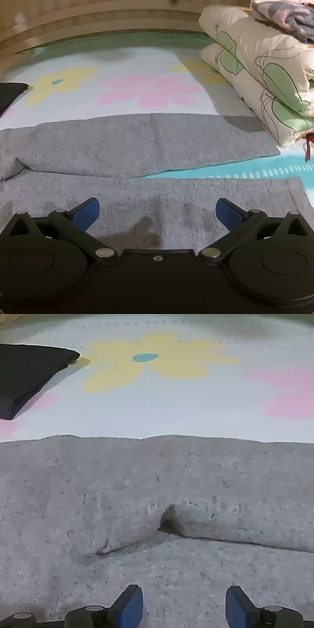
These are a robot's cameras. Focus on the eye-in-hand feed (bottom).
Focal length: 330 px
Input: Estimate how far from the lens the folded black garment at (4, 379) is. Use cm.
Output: 55.6 centimeters
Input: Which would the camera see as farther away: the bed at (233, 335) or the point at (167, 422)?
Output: the bed at (233, 335)
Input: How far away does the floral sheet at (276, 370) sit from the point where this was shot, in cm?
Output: 57.3 centimeters
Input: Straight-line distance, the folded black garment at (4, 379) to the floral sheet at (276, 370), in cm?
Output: 50.3 centimeters
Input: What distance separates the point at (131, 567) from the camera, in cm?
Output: 27.0 centimeters
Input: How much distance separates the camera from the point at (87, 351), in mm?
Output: 671 millimeters
